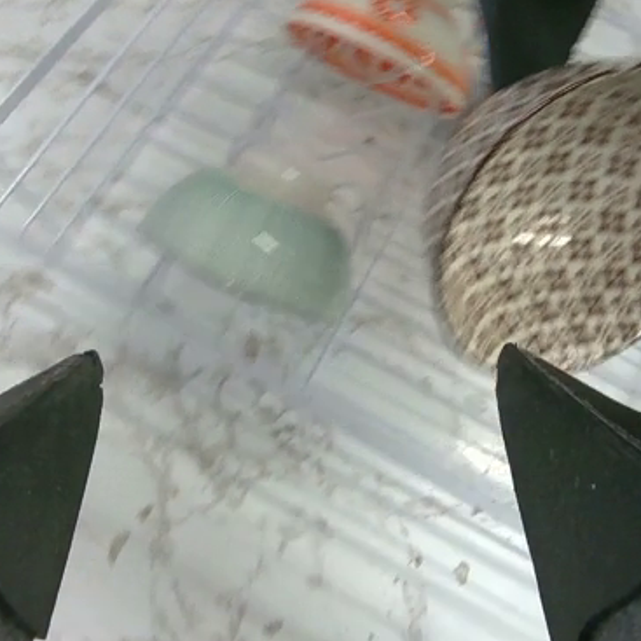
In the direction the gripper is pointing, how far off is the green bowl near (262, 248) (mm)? About 121 mm.
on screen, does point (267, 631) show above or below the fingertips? Below.
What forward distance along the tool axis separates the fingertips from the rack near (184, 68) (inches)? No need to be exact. About 13 in.
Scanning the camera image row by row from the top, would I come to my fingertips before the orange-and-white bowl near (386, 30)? No.
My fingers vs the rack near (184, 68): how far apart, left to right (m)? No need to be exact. Left 0.08 m.
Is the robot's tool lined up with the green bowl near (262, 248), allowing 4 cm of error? No.
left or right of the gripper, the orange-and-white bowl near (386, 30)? Right.
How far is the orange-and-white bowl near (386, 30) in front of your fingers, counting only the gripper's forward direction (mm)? About 232 mm.
